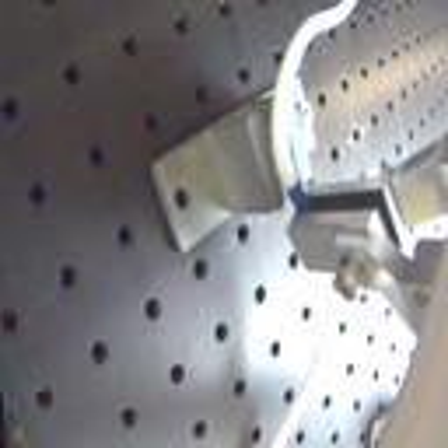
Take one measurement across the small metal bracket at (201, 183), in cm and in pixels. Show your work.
Real size ≈ 4.5 cm
Endpoints: (161, 202), (272, 150)
Apparent size = √((272 - 161)² + (202 - 150)²) = 123 px
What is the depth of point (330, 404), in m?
0.21
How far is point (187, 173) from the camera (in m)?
0.15
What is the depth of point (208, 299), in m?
0.16
